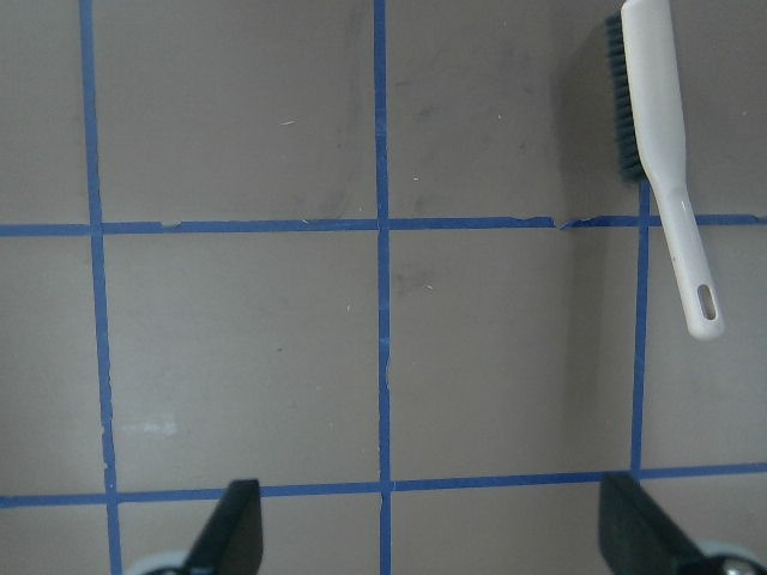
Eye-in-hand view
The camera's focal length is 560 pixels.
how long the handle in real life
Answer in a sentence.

The true length of the handle, not its pixel size, is 12.3 cm.

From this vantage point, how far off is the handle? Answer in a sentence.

The handle appears at a camera distance of 42.7 cm.

